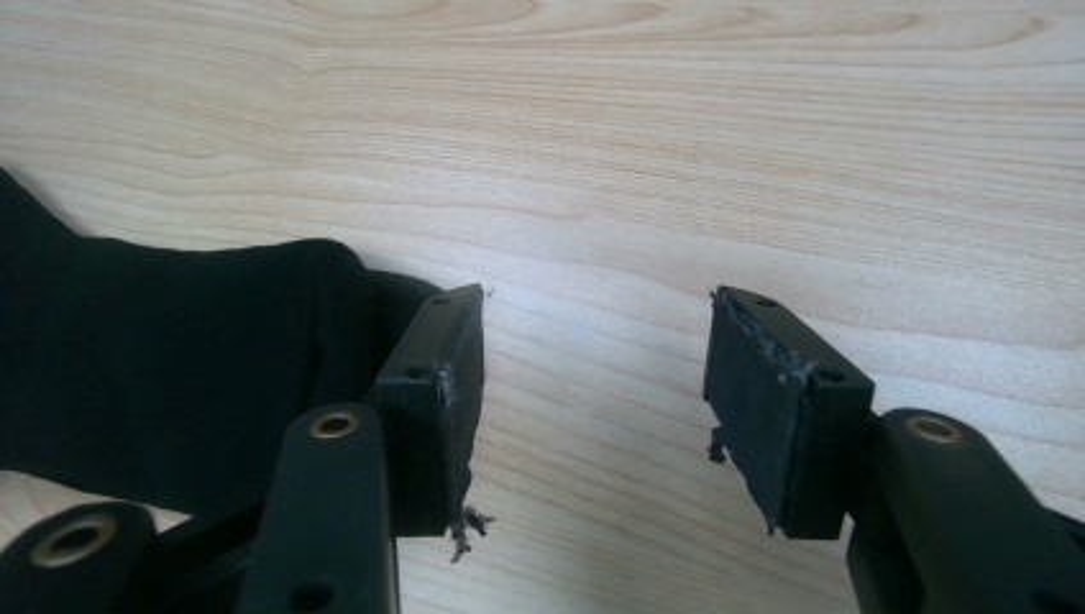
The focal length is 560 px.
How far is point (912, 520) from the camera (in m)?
0.058
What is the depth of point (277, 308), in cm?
17.8
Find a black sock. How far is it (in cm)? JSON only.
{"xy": [170, 349], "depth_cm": 18.0}
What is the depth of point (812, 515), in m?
0.077
